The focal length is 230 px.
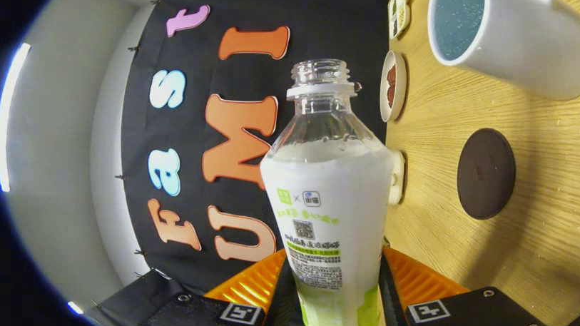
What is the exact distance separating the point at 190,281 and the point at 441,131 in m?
1.315

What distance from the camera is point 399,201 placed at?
40.7cm

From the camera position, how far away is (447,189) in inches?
8.64

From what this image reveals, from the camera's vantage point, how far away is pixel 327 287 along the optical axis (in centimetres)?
10.2

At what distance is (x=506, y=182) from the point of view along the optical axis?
4.48 inches

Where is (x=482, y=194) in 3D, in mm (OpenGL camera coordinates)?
(158, -34, -146)

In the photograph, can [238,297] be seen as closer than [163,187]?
Yes

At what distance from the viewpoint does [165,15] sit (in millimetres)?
918

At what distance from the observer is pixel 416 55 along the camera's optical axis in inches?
13.78

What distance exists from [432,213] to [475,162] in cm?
11.6

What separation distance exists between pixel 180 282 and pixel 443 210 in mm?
1319

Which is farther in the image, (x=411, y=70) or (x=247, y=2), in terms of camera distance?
(x=247, y=2)

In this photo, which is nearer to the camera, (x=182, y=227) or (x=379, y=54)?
(x=379, y=54)

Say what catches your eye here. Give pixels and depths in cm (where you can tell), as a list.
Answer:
- white ceramic cup (509, 30): 3.9 cm
- clear capless plastic bottle (330, 197)

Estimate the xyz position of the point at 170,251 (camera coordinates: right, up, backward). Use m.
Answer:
(-0.643, -0.524, -1.023)

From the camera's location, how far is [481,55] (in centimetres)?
5.4

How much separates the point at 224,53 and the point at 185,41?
0.285 m

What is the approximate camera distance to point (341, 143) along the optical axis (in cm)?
8.7
